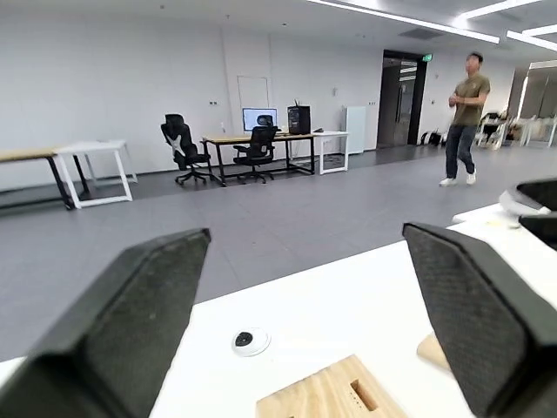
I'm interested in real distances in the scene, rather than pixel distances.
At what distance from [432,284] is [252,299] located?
1.428ft

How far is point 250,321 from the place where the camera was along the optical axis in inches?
17.10

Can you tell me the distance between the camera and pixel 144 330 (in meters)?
0.062

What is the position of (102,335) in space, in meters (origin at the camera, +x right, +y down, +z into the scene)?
(-0.036, 0.022, 0.051)

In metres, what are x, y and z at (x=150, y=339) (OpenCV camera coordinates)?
(-0.034, 0.028, 0.064)

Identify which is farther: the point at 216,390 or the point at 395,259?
the point at 395,259

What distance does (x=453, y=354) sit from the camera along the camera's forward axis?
2.75 inches

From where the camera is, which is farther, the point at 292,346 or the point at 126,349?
the point at 292,346

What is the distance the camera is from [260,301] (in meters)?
0.480

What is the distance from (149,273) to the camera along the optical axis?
6.4 cm

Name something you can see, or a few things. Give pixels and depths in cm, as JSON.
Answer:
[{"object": "board", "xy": [335, 395], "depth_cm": 28.8}]

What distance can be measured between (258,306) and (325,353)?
141 mm

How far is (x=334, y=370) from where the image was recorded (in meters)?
0.319

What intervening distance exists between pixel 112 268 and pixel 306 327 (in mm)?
413

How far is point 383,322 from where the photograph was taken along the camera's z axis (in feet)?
1.467

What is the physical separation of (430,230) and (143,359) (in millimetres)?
85

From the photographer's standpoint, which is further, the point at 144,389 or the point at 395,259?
the point at 395,259

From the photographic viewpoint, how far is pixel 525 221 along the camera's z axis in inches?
7.91
